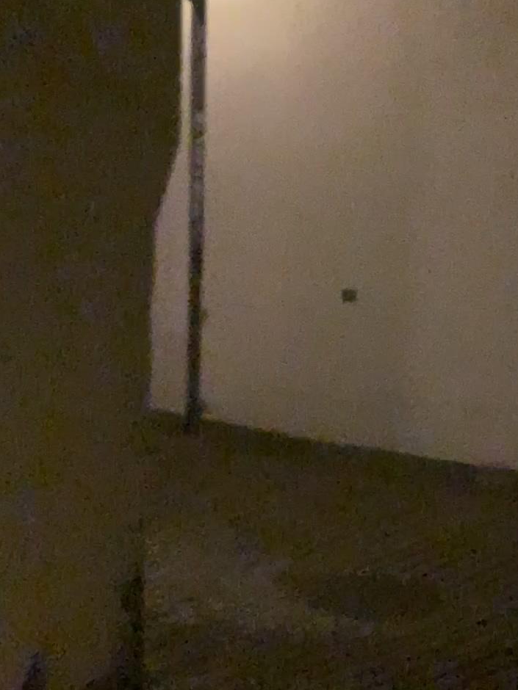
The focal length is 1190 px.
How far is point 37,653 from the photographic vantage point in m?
3.35

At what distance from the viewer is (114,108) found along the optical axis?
359 centimetres

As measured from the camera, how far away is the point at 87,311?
11.6 ft

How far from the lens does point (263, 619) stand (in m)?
4.77

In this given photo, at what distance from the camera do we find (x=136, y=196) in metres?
3.69

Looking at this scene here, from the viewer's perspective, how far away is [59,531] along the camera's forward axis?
11.3 ft
